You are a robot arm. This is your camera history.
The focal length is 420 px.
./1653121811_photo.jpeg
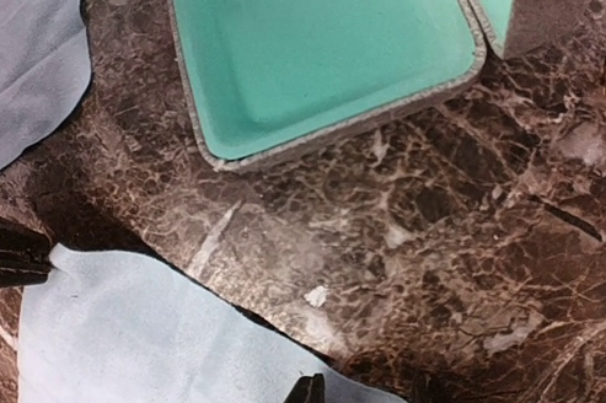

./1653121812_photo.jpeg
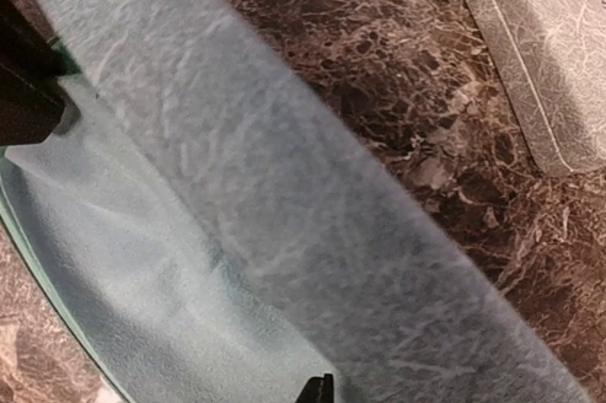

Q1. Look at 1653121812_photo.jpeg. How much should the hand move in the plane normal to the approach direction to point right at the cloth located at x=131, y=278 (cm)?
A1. left by 6.5 / up by 1.9

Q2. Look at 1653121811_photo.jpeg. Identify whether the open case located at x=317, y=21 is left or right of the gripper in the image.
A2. left

